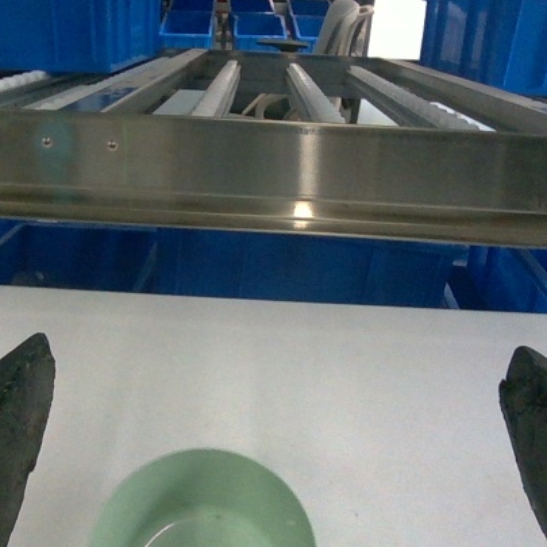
[request] how far in front of the tool tip is the green bowl, along the approach
A: 186mm B: 127mm
[reply] B
[request] Vertical offset of the green bowl w.r.t. gripper axis, gripper frame.
A: 237mm up B: 237mm down
[reply] B
[request] The green bowl left of the gripper?
A: No B: Yes
[reply] B
